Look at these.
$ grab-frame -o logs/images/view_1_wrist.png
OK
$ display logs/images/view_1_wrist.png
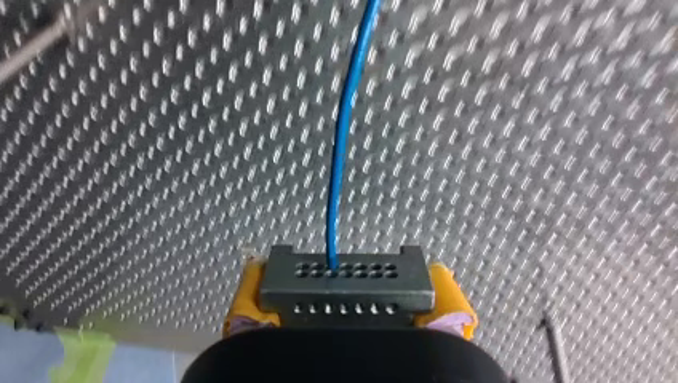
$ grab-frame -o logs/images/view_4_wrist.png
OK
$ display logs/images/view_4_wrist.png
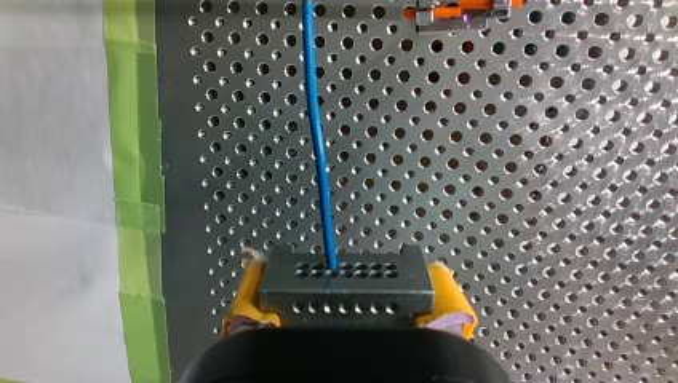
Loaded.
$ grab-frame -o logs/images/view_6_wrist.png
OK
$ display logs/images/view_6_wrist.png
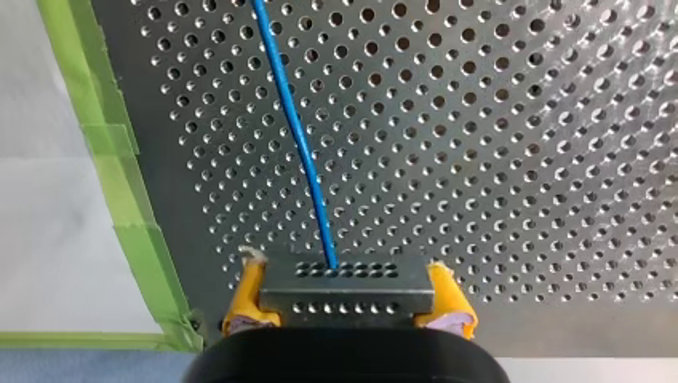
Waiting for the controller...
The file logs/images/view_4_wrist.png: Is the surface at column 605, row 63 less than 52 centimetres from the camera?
yes
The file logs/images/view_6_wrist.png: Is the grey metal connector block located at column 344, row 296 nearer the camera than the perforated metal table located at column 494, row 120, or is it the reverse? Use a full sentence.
Between the grey metal connector block located at column 344, row 296 and the perforated metal table located at column 494, row 120, the one closer to the camera is the grey metal connector block.
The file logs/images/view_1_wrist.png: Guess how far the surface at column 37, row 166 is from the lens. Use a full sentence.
The picture puts the surface at column 37, row 166 at a depth of 36.3 centimetres.
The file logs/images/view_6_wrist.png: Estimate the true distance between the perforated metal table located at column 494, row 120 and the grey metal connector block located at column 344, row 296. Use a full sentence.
The real-world distance between the perforated metal table located at column 494, row 120 and the grey metal connector block located at column 344, row 296 is approximately 24.7 centimetres.
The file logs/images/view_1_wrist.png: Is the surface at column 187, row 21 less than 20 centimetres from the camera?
no
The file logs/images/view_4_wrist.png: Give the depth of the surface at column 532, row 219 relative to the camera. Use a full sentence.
The depth of the surface at column 532, row 219 is 35.9 centimetres.
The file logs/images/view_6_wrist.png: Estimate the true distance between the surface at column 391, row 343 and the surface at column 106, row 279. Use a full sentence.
Going straight from the surface at column 391, row 343 to the surface at column 106, row 279 covers 44.1 centimetres.
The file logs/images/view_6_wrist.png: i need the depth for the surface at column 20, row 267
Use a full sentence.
The distance from the camera to the surface at column 20, row 267 is 47.0 centimetres.
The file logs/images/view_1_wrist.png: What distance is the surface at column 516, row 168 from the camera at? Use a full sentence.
The estimated depth of the surface at column 516, row 168 from the camera is 29.7 centimetres.
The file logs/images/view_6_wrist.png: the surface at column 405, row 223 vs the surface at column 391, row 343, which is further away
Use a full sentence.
Between the surface at column 405, row 223 and the surface at column 391, row 343, the greater distance from the camera belongs to the surface at column 405, row 223.
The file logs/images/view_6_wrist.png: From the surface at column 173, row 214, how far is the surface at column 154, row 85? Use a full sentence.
Measured in 3D, the distance from the surface at column 173, row 214 to the surface at column 154, row 85 is 11.0 centimetres.
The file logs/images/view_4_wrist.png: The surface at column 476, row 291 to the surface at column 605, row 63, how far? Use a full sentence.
A straight line from the surface at column 476, row 291 to the surface at column 605, row 63 would be 18.6 centimetres long.
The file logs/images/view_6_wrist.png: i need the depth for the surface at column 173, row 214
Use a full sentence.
The distance between the lens and the surface at column 173, row 214 is 40.3 centimetres.
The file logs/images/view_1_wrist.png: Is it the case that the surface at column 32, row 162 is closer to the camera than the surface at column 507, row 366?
yes
